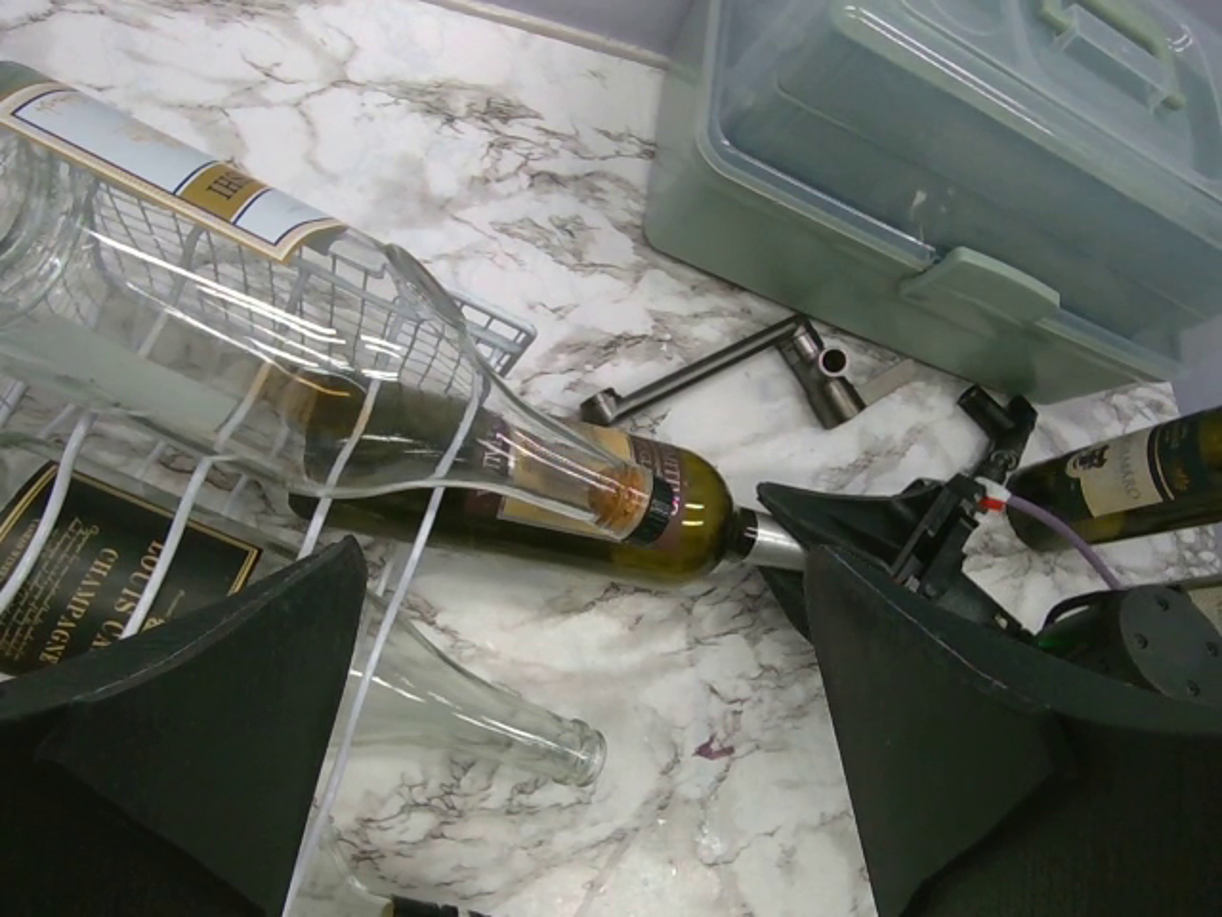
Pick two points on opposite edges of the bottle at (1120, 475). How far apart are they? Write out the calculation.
Actual size ≈ 6.9 cm
Endpoints: (1112, 440), (1135, 535)
Size in the image = √((1135 - 1112)² + (535 - 440)²) = 98 px
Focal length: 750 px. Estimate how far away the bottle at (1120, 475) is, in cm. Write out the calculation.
Distance from the camera = focal length × actual size / size in the image = 750 × 6.9 / 98 = 52.8 cm
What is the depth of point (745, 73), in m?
0.406
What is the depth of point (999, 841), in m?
0.076
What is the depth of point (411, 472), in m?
0.264
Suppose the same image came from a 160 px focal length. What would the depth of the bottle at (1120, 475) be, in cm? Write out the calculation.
Distance from the camera = focal length × actual size / size in the image = 160 × 6.9 / 98 = 11.3 cm
